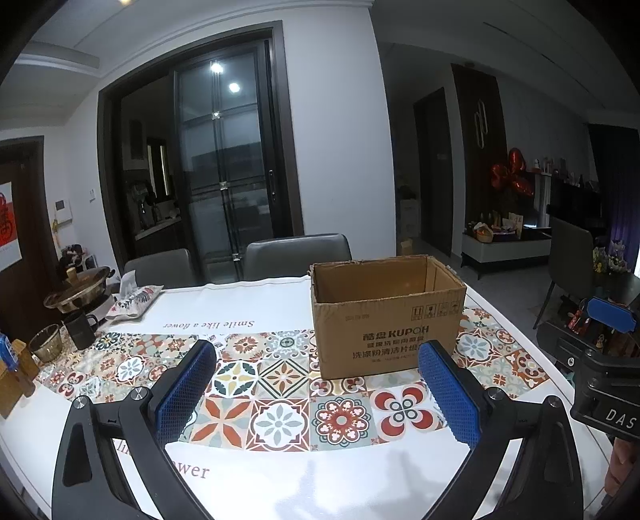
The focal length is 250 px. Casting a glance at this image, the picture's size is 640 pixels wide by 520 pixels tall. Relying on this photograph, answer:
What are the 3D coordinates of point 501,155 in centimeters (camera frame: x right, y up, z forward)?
(201.3, 127.4, 190.5)

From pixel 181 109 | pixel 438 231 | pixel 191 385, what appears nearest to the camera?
pixel 191 385

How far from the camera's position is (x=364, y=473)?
8.65 inches

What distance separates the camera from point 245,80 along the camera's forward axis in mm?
1210

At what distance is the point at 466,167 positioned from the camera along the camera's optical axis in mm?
2040

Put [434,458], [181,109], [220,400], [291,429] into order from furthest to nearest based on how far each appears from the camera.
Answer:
[181,109], [220,400], [291,429], [434,458]

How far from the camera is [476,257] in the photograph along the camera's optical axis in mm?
2103

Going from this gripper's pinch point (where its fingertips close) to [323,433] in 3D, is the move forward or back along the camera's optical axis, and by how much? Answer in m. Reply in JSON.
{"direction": "forward", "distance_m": 0.155}

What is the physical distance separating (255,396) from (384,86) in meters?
1.672

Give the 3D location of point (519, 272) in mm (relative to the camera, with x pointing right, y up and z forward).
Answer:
(2296, -5, 2095)

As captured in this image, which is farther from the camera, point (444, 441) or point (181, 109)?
point (181, 109)

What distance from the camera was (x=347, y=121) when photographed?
1265 millimetres

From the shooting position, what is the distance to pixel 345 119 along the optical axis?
1.259 meters

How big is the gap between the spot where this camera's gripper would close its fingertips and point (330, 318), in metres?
0.199

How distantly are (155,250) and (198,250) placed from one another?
2.741 ft

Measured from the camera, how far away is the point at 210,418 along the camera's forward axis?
12.24 inches

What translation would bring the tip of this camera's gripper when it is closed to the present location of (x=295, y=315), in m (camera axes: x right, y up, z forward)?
(-0.052, -0.068, 0.455)

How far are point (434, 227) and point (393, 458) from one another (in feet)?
10.983

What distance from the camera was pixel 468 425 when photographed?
0.060 meters

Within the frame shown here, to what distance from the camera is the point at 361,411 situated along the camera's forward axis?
315 millimetres

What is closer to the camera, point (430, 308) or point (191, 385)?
point (191, 385)

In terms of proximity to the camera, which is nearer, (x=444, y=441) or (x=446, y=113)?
(x=444, y=441)

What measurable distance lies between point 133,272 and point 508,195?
10.410ft

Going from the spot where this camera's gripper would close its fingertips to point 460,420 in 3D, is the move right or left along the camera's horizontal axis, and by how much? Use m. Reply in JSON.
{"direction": "right", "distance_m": 0.052}

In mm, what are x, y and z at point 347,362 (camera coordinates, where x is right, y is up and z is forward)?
(48, -140, 361)

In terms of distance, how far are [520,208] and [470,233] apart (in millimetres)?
813

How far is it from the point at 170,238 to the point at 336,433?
2.728 meters
